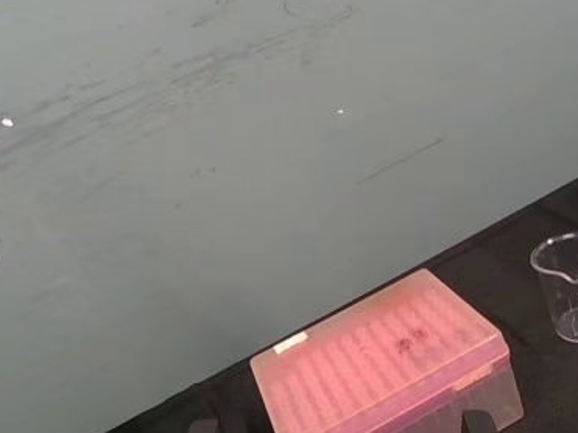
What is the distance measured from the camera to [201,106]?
62.9 cm

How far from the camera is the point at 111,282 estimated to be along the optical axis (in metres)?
0.666

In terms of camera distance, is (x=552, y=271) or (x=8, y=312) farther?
(x=8, y=312)

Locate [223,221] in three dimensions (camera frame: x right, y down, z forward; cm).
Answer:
(-7.0, 0.6, 67.5)

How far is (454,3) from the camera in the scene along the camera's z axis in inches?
26.16

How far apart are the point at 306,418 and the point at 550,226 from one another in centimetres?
24.6

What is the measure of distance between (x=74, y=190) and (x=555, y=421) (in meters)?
0.490

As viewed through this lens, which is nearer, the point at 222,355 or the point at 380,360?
the point at 380,360

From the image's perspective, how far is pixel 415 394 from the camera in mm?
288

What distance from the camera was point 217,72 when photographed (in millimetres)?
623

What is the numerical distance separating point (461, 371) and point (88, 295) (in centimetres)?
47.7

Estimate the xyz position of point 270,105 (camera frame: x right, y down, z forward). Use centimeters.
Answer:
(-1.9, -11.6, 64.7)

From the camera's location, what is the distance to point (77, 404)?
70.2 centimetres

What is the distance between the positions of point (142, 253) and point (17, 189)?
0.450ft

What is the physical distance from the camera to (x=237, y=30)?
2.018 feet

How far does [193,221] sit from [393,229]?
9.22 inches

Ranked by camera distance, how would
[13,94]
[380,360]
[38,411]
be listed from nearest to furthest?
[380,360]
[13,94]
[38,411]

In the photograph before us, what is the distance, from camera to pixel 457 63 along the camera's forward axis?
68.7 cm

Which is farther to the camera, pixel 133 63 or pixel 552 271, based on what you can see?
pixel 133 63

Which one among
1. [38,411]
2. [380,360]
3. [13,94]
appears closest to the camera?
[380,360]

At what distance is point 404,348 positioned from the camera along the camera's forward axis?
1.033ft

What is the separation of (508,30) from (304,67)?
247 millimetres

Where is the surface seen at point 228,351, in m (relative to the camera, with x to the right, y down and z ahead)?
(-0.070, 0.157, 0.726)
